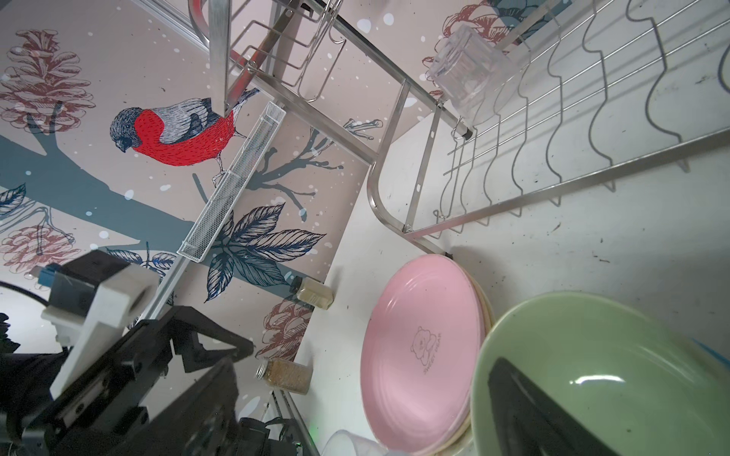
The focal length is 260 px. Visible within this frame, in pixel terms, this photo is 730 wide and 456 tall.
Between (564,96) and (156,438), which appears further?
(564,96)

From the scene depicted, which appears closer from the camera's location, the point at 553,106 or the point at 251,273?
the point at 553,106

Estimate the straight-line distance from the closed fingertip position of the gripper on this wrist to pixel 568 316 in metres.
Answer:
0.12

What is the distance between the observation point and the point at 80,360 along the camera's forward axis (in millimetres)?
172

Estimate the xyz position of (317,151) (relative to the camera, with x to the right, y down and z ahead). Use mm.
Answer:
(-160, -238, 890)

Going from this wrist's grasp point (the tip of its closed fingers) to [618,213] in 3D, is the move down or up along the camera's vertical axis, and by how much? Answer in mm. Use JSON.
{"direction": "up", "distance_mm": 59}

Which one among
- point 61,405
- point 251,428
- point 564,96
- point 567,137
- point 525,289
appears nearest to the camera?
point 61,405

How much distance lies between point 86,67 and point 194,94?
22.8 centimetres

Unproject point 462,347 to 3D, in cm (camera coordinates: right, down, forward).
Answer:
(9.9, 11.5, 25.6)

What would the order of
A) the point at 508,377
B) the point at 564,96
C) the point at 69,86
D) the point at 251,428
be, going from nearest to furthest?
the point at 508,377 → the point at 564,96 → the point at 251,428 → the point at 69,86

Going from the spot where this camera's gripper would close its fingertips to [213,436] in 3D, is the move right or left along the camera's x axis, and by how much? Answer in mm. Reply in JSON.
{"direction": "left", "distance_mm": 46}

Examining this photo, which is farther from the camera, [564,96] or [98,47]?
[98,47]

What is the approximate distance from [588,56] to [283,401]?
0.83 meters

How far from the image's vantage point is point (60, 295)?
0.16 m

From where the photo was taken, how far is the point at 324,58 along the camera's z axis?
0.69 m

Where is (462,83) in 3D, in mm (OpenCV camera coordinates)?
(125, -168, 326)

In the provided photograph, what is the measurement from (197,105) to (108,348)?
0.74 m

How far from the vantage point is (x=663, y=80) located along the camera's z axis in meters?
0.23

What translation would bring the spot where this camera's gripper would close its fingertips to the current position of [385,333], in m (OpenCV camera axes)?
(0.032, 0.096, 0.272)

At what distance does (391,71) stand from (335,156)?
0.54 m

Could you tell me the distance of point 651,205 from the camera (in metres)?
0.20

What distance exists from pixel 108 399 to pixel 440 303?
31.0 cm

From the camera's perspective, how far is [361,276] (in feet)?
1.89

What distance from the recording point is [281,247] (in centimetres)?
79.6

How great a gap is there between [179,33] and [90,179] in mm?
446

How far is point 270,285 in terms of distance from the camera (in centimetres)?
76.8

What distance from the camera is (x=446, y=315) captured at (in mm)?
293
